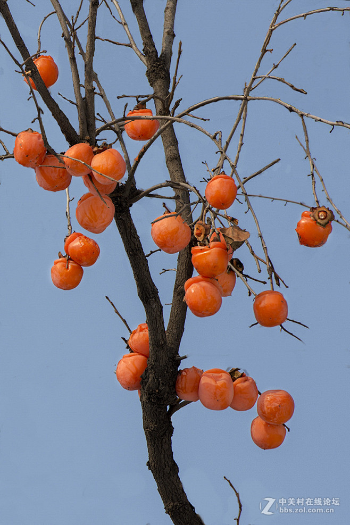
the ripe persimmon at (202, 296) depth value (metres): 1.44
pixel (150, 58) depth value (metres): 1.86
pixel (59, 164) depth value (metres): 1.38
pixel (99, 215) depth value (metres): 1.43
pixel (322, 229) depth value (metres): 1.40
